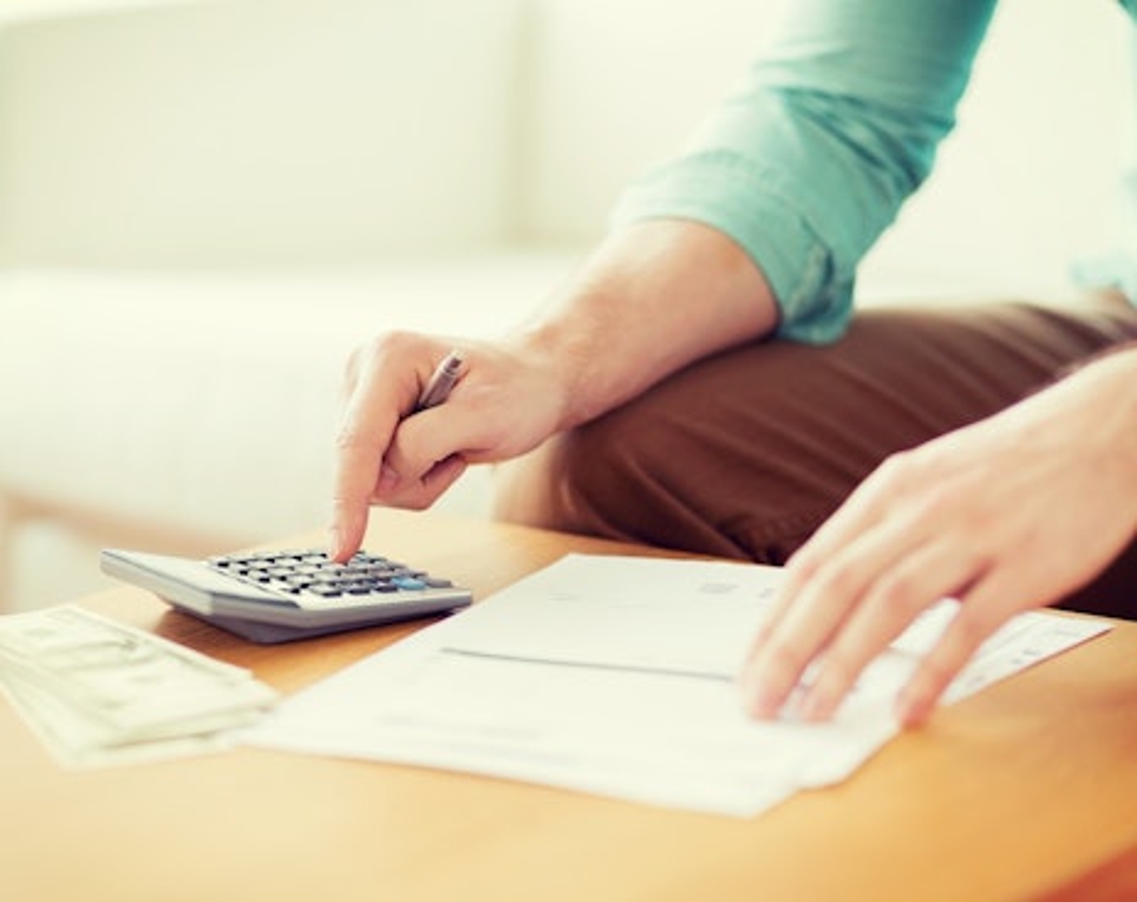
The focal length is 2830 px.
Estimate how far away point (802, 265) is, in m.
1.380
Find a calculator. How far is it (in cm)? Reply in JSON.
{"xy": [287, 589], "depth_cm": 107.0}
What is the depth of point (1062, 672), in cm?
101.8
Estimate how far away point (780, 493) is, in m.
1.303
